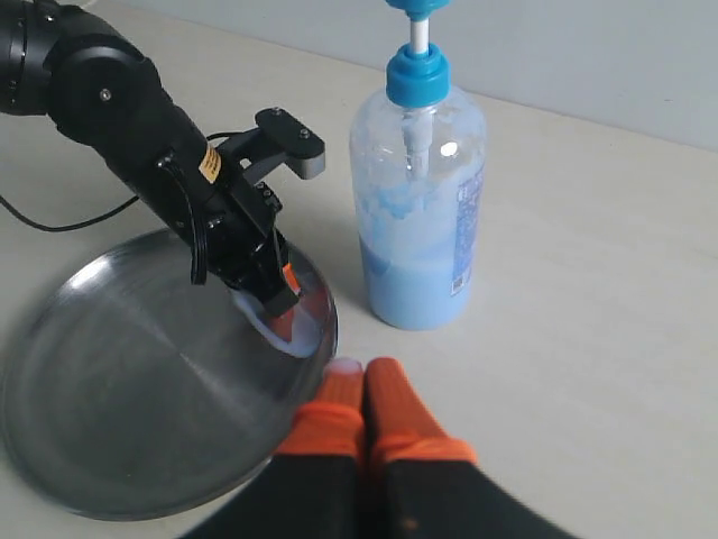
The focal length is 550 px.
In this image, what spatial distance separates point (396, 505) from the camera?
0.067 metres

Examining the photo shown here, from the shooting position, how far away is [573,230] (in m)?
0.513

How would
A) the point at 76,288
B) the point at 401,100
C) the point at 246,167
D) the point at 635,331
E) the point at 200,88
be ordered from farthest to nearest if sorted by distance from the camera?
1. the point at 200,88
2. the point at 76,288
3. the point at 635,331
4. the point at 246,167
5. the point at 401,100

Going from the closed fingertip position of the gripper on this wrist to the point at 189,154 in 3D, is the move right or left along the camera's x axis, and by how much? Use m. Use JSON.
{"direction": "left", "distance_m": 0.103}

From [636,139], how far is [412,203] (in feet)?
1.197

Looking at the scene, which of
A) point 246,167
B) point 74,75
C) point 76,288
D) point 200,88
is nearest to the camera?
point 74,75

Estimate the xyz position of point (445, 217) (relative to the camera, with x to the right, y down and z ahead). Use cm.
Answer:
(5.8, -2.0, 35.7)

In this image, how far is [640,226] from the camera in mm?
510

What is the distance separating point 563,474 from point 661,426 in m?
0.080

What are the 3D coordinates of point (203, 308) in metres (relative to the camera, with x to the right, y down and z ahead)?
(-0.133, 0.053, 0.482)

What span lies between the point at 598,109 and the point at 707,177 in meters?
0.129

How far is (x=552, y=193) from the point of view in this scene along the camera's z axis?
0.547 metres

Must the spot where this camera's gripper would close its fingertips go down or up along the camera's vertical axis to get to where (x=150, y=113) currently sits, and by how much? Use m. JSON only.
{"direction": "up", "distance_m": 0.109}

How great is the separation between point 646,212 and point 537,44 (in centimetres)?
20.9

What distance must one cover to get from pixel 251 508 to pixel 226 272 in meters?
0.326

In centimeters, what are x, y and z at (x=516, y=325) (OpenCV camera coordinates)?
(13.0, 6.3, 45.0)

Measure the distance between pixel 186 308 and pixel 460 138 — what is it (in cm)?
28.3

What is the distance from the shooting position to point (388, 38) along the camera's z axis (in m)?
0.682

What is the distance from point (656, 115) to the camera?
0.574 m

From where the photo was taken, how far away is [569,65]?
1.925 feet

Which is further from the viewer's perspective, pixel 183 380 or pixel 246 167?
pixel 183 380

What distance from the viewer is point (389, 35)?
678 millimetres

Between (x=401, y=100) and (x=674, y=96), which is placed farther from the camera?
(x=674, y=96)

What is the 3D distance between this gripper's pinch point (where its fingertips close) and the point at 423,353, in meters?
0.327

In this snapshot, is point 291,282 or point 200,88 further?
point 200,88

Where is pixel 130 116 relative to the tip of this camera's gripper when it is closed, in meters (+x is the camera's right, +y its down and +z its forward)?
(-0.127, -0.107, 0.190)

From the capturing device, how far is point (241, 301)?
0.457 metres
